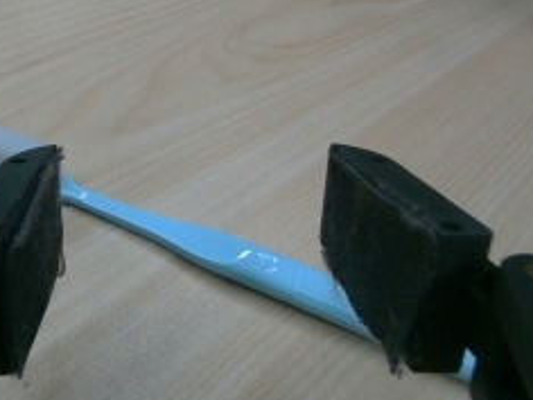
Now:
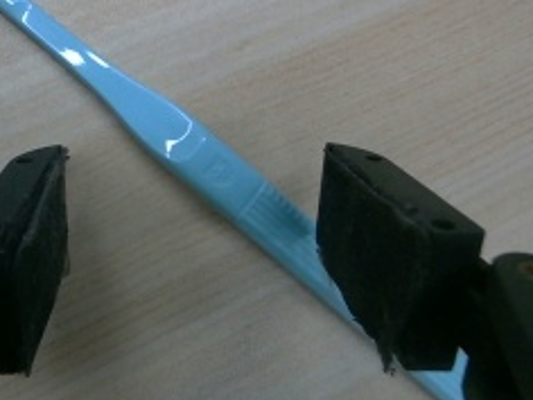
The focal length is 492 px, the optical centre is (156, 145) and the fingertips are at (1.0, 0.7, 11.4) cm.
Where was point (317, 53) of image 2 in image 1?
[308, 176]
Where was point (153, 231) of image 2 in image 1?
[231, 330]
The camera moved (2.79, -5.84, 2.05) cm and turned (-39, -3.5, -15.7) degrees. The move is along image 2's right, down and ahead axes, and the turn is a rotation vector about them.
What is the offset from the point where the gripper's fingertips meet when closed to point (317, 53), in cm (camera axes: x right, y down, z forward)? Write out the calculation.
Same point in image 1: (308, 176)
Lens distortion: small
Corrected for the turn = (308, 176) rotated by (39, 3.5, 15.7) degrees = (410, -142)
Disparity in y = -142 − 53 = -195 px
Pixels from centre = -142 − 145 = -287 px
Depth = (focal length × move down − pixels from centre × move ahead) ÷ disparity = (492 × (-5.84) − (-287) × 2.05) ÷ (-195) = (-2873.28 − (-588.35)) ÷ (-195) = -2284.93 ÷ (-195) = 11.7 cm
Right of the camera = (x − centre x) × depth ÷ focal length = (317 − 156) × 11.7 ÷ 492 = 3.8 cm
Down from the camera = (y − centre y) × depth ÷ focal length = (53 − 145) × 11.7 ÷ 492 = -2.2 cm
From the fingertips = (right, down, depth) − fingertips = (3.8, -2.2, 11.7) − (1.0, 0.7, 11.4) = (2.8, -2.9, 0.3) cm
Would closing now pinch that exact spot? no
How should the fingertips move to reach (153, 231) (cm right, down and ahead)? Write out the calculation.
Same point in image 1: (231, 330)
Lens distortion: small
Corrected for the turn = (231, 330) rotated by (39, 3.5, 15.7) degrees = (255, 4)
Disparity in y = 4 − 231 = -227 px
Pixels from centre = 4 − 145 = -141 px
Depth = (focal length × move down − pixels from centre × move ahead) ÷ disparity = (492 × (-5.84) − (-141) × 2.05) ÷ (-227) = (-2873.28 − (-289.05)) ÷ (-227) = -2584.23 ÷ (-227) = 11.4 cm
Right of the camera = (x − centre x) × depth ÷ focal length = (153 − 156) × 11.4 ÷ 492 = -0.1 cm
Down from the camera = (y − centre y) × depth ÷ focal length = (231 − 145) × 11.4 ÷ 492 = 2.0 cm
From the fingertips = (right, down, depth) − fingertips = (-0.1, 2.0, 11.4) − (1.0, 0.7, 11.4) = (-1.1, 1.3, 0.0) cm
Would closing now pinch that exact spot? maybe
